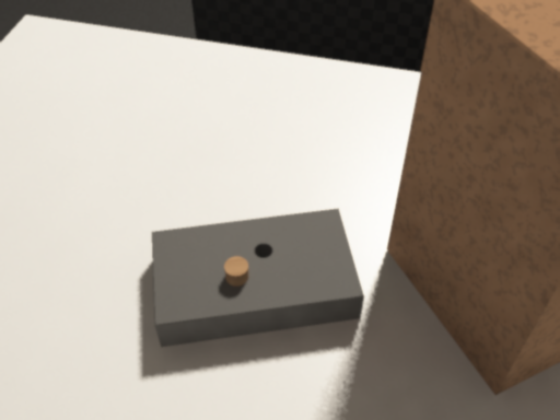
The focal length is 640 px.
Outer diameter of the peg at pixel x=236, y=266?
1 centimeter.
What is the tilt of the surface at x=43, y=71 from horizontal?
0 deg.
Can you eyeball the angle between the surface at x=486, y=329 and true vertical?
0 deg.
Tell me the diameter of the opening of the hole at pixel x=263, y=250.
1 centimeter.
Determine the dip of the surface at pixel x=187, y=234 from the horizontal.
0 deg.
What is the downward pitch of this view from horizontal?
49 deg.
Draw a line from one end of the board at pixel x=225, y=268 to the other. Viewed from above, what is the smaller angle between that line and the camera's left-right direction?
9 deg.
